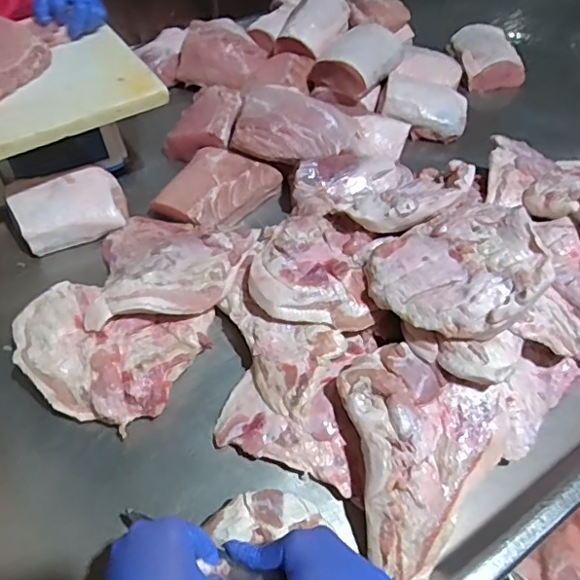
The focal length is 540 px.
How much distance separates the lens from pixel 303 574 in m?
0.429

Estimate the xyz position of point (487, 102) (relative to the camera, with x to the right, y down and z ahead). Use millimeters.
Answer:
(414, -394, 1134)

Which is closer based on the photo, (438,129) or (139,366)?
(139,366)

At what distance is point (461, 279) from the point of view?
61.4cm

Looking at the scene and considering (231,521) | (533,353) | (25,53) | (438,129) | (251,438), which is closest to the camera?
(231,521)

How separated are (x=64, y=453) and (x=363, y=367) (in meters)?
0.364

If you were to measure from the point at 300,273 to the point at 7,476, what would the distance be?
0.413 metres

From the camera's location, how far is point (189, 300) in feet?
2.243

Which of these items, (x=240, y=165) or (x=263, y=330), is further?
(x=240, y=165)

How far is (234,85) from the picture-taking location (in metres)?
1.058

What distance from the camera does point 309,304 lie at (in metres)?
0.670

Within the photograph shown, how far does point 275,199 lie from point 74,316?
0.383 metres

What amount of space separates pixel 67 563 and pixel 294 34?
95.3cm

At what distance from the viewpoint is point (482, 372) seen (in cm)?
58.8

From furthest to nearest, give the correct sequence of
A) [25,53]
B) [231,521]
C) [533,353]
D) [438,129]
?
[438,129] → [25,53] → [533,353] → [231,521]

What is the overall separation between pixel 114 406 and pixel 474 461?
0.410 meters

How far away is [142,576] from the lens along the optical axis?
1.351 feet

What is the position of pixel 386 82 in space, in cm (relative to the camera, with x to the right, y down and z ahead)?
(18.5, -39.8, 103.3)

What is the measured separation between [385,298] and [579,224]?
0.288 meters

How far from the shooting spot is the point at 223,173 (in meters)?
0.857

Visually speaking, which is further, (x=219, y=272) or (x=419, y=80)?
(x=419, y=80)

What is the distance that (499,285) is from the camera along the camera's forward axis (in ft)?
1.964

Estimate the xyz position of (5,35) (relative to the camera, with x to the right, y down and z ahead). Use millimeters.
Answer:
(-407, -364, 772)
